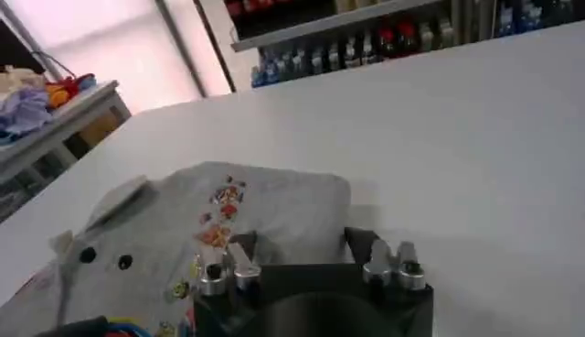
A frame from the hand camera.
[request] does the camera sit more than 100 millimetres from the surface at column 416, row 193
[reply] yep
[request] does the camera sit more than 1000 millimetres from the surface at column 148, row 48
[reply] yep
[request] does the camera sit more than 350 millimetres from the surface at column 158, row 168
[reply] yep
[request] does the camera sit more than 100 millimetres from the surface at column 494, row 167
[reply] yep
